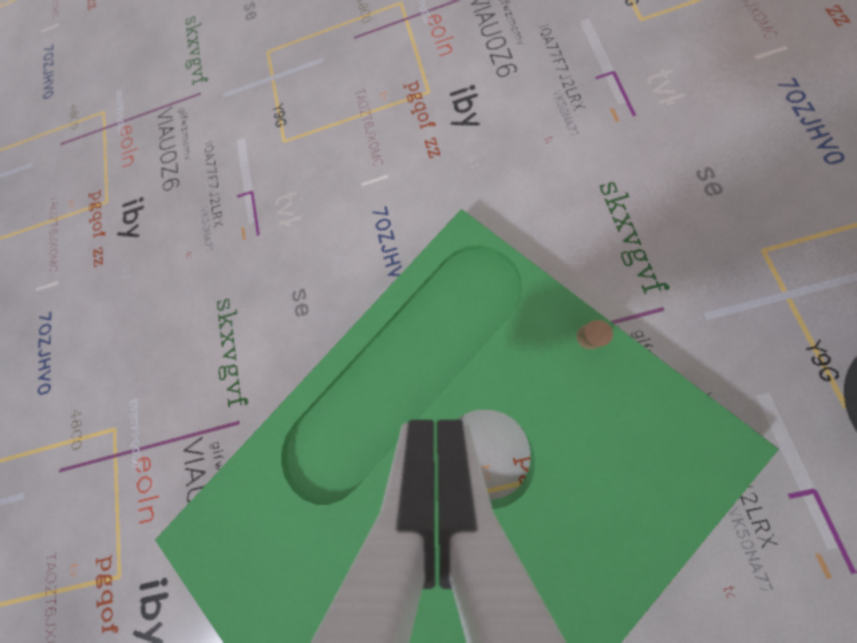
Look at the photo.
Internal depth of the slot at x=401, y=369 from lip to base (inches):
0.2
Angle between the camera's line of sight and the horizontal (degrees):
77
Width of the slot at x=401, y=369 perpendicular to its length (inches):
1.6
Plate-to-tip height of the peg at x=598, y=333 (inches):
0.4
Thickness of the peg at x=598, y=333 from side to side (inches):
0.4
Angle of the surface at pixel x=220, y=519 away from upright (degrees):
90
